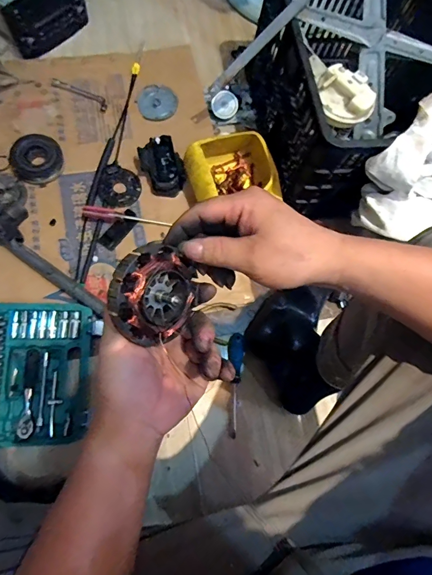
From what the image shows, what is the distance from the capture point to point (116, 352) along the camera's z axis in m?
0.286

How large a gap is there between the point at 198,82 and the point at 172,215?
39.4 cm

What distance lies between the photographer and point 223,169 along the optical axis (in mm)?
887

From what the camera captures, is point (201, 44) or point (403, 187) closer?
point (403, 187)

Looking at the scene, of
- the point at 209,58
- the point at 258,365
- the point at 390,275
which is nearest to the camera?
the point at 390,275

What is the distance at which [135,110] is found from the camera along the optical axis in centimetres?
92.1

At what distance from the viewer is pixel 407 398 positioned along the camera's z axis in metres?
0.371

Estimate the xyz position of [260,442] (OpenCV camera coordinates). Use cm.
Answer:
(8.4, 29.7, 72.8)

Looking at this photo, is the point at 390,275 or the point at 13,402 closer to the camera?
the point at 390,275

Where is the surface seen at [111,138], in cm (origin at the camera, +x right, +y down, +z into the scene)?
(-24.6, -35.1, 89.1)

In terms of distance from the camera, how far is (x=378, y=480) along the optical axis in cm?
37.1

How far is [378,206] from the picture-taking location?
2.328 ft

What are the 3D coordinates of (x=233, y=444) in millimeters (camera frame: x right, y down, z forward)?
(33, 302, 732)

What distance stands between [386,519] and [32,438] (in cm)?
58.3

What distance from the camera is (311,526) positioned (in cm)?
36.6

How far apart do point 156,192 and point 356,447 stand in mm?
663

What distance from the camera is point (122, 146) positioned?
89.0 centimetres

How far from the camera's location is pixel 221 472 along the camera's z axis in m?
0.713

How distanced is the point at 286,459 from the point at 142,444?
51.3 centimetres

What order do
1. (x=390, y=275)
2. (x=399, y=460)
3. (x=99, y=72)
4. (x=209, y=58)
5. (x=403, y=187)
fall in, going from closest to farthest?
(x=390, y=275), (x=399, y=460), (x=403, y=187), (x=99, y=72), (x=209, y=58)

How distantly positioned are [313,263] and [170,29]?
1.078m

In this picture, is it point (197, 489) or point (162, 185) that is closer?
point (197, 489)

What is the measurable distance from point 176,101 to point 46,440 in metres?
0.813
